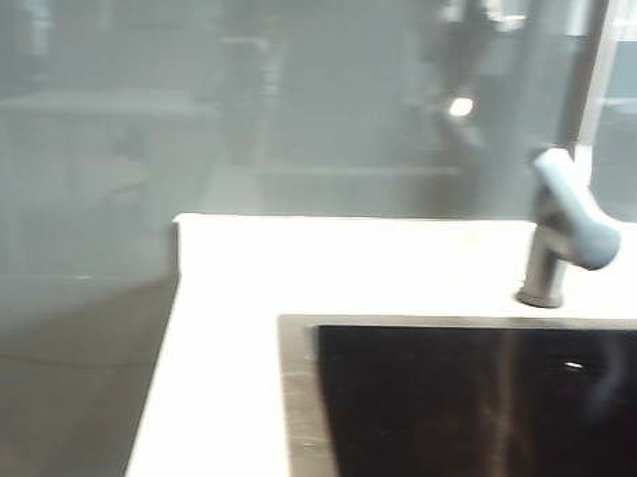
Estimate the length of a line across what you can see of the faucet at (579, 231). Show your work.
Real size ≈ 6.7 cm
Opposite edges: (537, 226), (619, 236)
Size in pixels = sqrt((619 - 537)^2 + (236 - 226)^2) = 83 px
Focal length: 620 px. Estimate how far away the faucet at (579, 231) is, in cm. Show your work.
Distance from the camera = focal length * real size / size in pixels = 620 * 6.7 / 83 = 50.0 cm
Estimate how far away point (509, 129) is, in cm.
59.8
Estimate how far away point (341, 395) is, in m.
0.522
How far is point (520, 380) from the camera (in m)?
0.522
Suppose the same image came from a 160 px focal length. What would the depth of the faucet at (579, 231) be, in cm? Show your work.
Distance from the camera = focal length * real size / size in pixels = 160 * 6.7 / 83 = 12.9 cm
